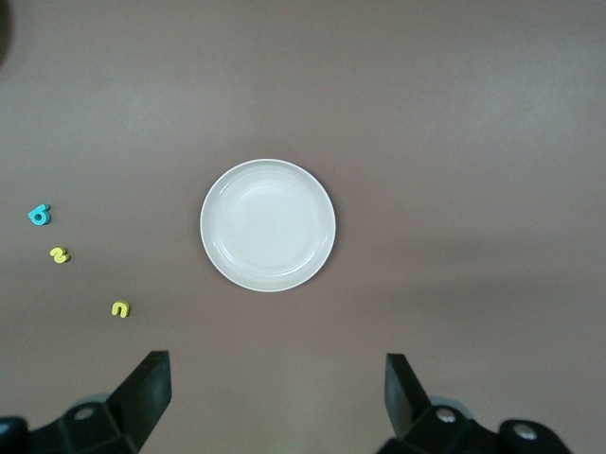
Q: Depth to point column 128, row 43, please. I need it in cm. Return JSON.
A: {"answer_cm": 51.5}
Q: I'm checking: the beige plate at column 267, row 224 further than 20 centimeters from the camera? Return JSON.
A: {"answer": true}
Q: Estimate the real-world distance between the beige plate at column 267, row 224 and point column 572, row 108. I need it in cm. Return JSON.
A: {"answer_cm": 47.5}
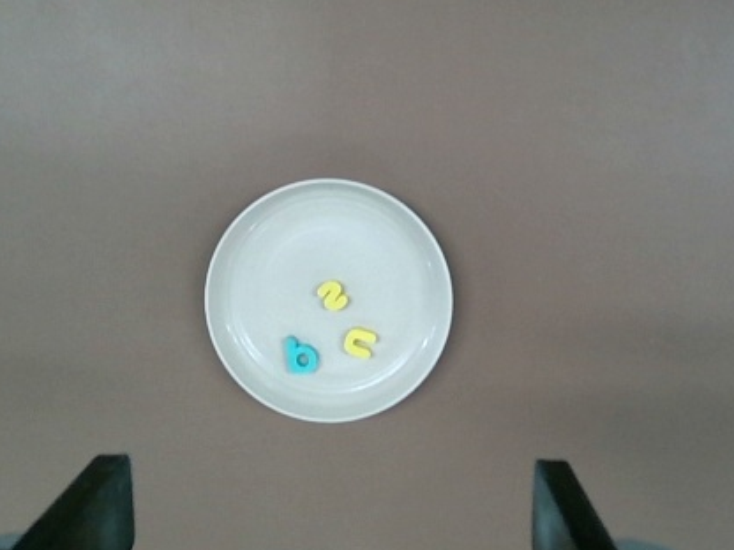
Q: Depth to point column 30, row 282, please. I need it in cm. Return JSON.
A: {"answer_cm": 58.6}
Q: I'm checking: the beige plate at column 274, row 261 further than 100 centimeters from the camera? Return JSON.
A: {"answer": false}
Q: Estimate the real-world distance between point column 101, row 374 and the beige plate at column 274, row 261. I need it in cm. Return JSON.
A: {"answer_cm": 18.3}
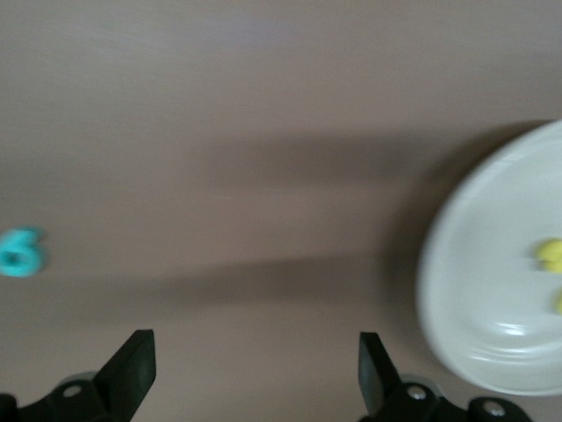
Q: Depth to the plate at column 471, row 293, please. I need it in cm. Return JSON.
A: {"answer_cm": 25.2}
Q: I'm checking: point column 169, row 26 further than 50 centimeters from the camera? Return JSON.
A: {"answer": false}
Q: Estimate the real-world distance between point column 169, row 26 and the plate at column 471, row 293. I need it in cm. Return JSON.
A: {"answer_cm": 25.6}
